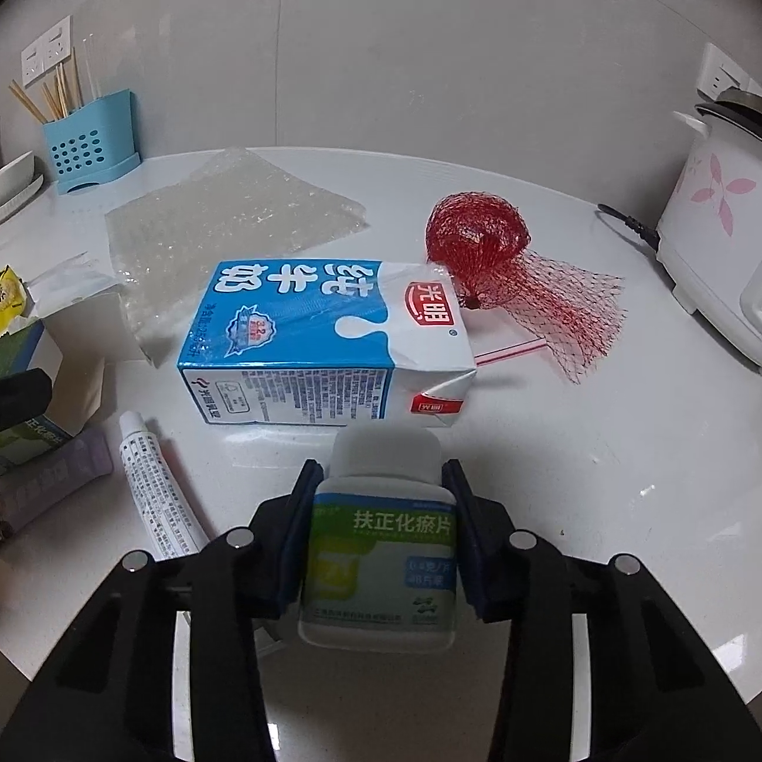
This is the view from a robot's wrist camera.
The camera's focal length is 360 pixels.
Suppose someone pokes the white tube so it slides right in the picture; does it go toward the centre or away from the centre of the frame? Toward the centre
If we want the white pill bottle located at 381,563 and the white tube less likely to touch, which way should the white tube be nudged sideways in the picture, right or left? Left
